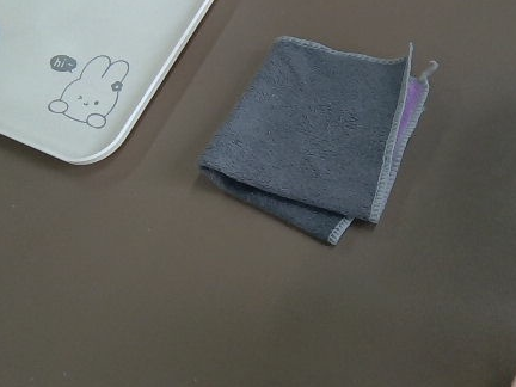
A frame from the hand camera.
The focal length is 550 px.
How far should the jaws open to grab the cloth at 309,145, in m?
Just about 0.120 metres.
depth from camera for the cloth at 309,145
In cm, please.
Roughly 37.3 centimetres from the viewpoint.
